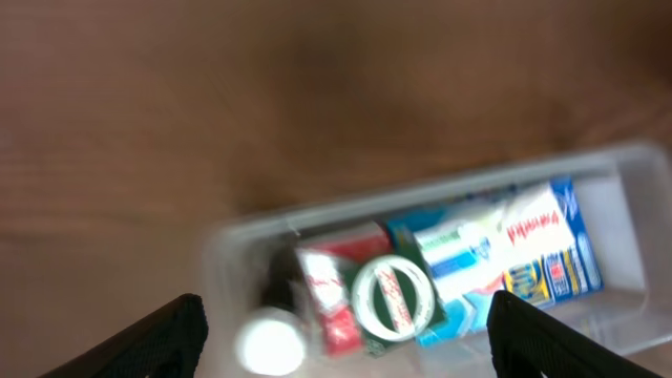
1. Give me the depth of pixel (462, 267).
24.6cm
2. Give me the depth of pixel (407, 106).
32.0cm
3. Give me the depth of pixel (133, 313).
27.5cm
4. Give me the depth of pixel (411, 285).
23.8cm
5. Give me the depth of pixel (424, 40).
32.8cm
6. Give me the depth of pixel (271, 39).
31.1cm
